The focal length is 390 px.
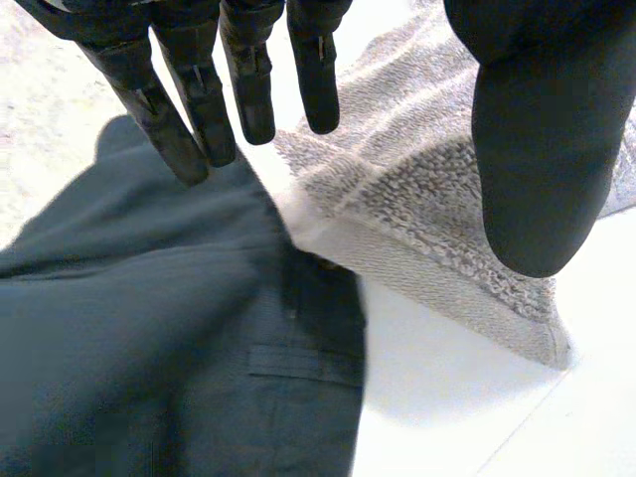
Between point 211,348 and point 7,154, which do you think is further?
point 7,154

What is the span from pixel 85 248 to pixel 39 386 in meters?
0.095

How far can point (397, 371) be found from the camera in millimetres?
174

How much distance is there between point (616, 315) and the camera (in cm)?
14.1

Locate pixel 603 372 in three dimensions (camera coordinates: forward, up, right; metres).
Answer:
(0.132, -0.044, 0.097)

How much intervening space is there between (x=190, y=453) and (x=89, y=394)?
5.1cm

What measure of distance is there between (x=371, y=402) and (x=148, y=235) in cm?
15.4

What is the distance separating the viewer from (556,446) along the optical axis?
128 millimetres

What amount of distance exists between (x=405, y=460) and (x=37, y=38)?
1.974ft

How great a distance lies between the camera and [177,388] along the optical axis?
16.7 centimetres

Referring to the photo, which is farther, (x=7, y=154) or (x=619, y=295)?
(x=7, y=154)

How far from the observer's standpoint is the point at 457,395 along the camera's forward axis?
0.509 ft

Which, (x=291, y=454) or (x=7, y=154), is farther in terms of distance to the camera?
(x=7, y=154)

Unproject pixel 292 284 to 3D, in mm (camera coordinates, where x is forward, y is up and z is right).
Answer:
(201, -22, -14)

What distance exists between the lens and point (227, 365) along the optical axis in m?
0.177

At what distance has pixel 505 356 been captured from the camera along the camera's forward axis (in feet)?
0.506

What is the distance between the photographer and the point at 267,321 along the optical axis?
187mm

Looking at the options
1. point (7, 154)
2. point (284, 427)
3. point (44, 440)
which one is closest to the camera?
point (44, 440)

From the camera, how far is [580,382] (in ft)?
0.438

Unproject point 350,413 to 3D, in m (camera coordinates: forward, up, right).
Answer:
(0.175, -0.077, 0.014)

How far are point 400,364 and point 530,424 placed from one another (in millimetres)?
55

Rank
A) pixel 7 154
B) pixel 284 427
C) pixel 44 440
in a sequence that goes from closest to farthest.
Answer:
pixel 44 440 → pixel 284 427 → pixel 7 154

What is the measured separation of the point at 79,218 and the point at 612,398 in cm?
26.3
